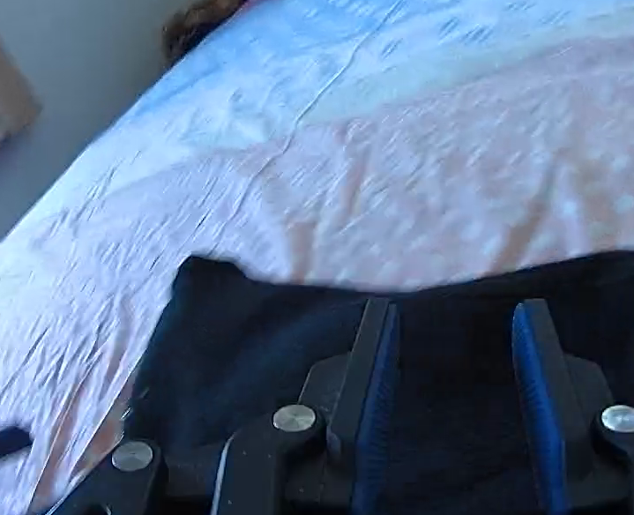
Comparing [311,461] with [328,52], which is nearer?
[311,461]

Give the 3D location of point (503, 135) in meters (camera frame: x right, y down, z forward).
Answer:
(0.106, -0.069, 0.291)

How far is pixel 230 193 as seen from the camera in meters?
0.456

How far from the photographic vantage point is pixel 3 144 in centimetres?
160.0

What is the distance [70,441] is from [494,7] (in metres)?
0.529

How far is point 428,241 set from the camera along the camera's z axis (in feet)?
0.821

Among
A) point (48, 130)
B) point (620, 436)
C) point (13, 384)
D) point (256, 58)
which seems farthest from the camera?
point (48, 130)

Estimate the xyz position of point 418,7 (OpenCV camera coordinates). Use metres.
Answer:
(0.118, -0.311, 0.616)

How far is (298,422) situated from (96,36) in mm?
2197

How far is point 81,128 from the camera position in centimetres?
183.0

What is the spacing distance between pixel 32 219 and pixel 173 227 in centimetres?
51.2

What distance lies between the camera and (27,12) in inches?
65.23

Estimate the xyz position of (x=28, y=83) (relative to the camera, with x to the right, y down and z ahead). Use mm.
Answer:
(-1043, -539, 1637)

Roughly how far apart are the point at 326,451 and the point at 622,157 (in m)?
0.208

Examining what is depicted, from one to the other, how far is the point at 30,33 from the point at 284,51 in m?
1.464

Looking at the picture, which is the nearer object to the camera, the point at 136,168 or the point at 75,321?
the point at 75,321

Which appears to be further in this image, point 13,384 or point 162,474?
point 13,384

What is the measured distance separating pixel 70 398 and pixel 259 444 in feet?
1.070

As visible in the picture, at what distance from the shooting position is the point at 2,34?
5.181 ft

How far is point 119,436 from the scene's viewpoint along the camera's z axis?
0.275 m

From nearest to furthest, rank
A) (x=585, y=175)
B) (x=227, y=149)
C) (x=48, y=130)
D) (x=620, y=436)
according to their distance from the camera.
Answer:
1. (x=620, y=436)
2. (x=585, y=175)
3. (x=227, y=149)
4. (x=48, y=130)

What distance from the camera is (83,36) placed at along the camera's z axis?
184.9 centimetres

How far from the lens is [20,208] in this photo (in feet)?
5.379
